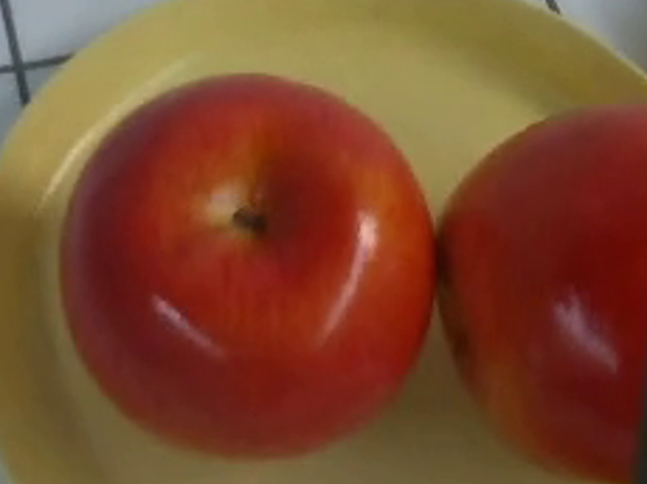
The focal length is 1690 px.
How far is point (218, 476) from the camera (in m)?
0.377
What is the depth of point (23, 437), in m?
0.374
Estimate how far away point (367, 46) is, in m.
0.440
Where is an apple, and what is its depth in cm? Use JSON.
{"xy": [251, 226], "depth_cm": 33.4}
